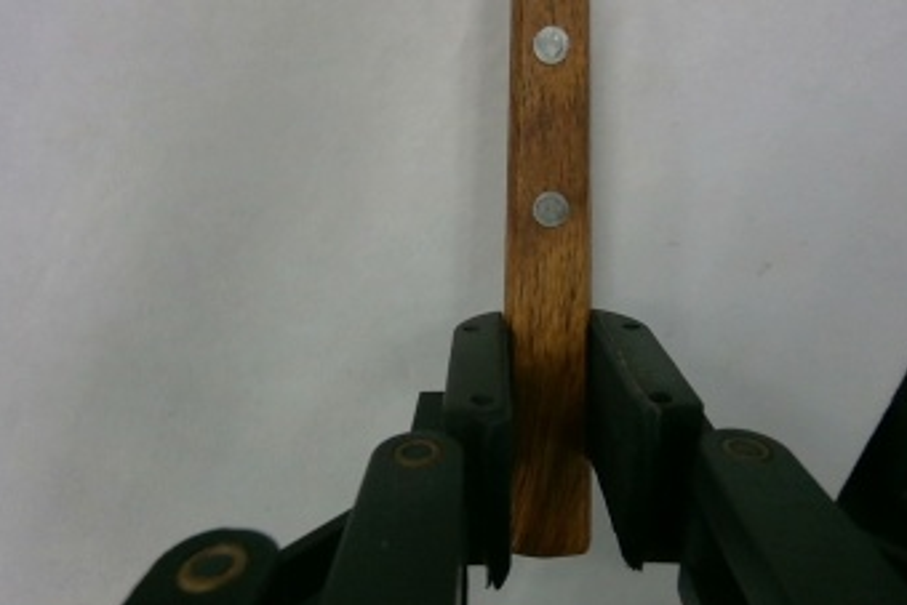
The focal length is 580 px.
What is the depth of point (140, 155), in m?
0.11
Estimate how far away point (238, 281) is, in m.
0.12
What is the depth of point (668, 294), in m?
0.11
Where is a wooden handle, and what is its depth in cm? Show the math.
Pixel: (548, 161)
Endpoints: (508, 278), (588, 278)
Size in pixels = 588 - 508 = 80 px
Real size ≈ 1.2 cm
Distance from the camera = focal length * real size / size in pixels = 580 * 1.2 / 80 = 8.7 cm
